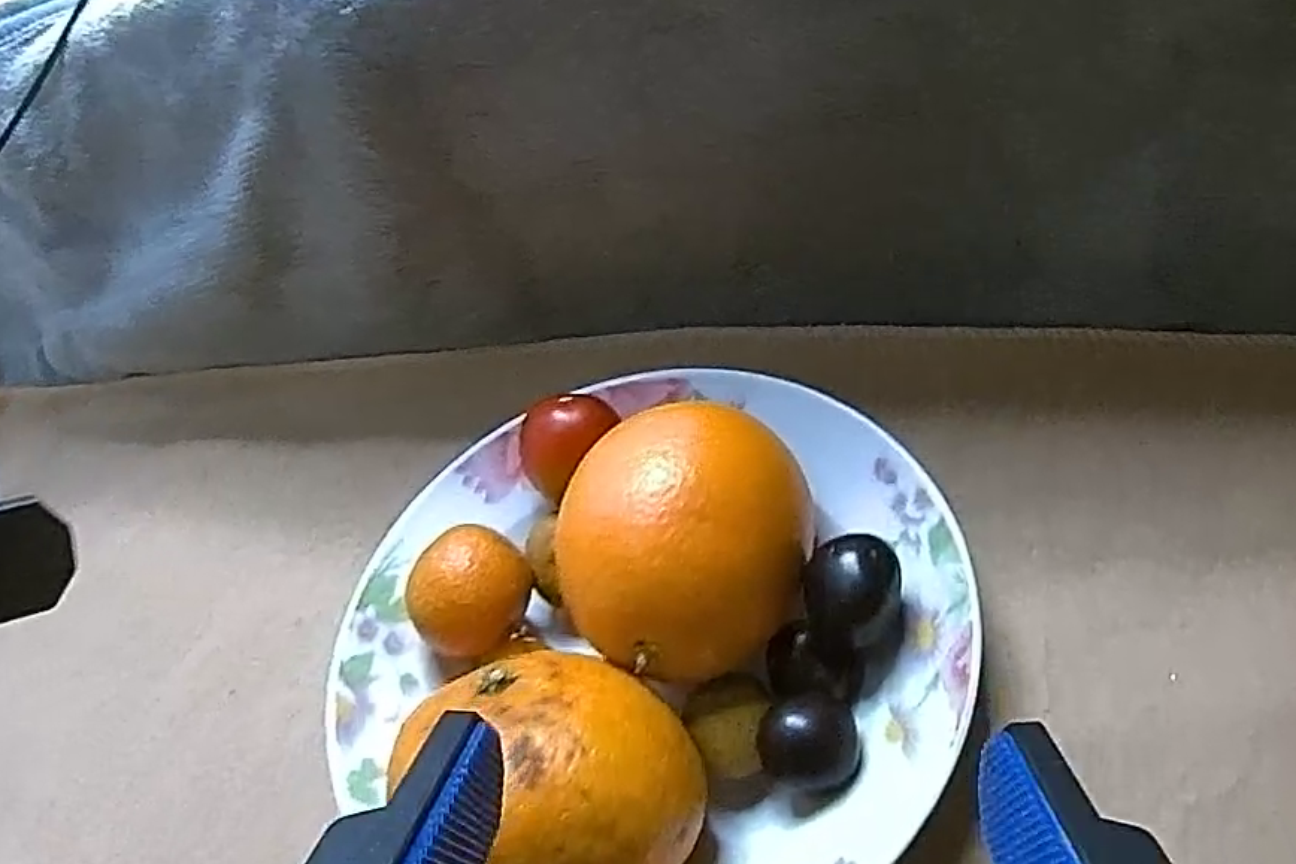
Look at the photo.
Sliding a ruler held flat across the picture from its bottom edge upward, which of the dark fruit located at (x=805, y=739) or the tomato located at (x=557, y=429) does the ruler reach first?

the dark fruit

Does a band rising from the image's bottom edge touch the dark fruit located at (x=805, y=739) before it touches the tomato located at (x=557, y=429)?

yes

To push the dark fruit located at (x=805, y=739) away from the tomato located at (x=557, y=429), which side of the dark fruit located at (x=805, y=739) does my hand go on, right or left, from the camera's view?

left

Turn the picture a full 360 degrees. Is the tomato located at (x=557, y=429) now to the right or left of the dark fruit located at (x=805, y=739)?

left

